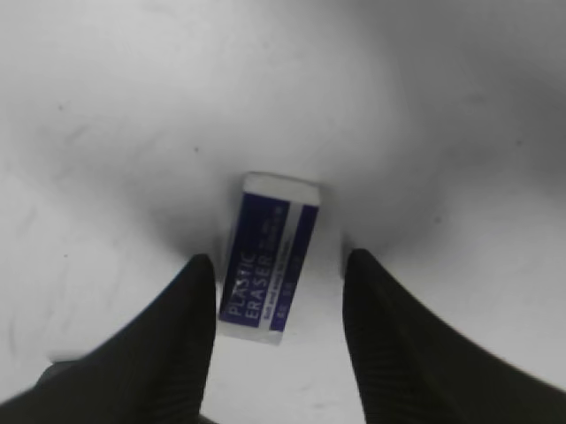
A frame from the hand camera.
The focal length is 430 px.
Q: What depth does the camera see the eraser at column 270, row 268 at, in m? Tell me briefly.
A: Close to 0.112 meters.
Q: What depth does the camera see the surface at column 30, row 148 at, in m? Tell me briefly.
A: Close to 0.107 meters.
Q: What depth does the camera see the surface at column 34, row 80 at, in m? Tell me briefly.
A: Close to 0.100 meters.
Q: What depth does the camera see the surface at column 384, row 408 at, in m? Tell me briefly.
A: Close to 0.086 meters.
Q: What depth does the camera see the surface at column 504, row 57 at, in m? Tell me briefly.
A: Close to 0.099 meters.
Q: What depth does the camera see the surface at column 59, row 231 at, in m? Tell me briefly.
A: Close to 0.118 meters.
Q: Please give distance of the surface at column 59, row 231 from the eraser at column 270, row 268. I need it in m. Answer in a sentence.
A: It comes to 0.058 meters.
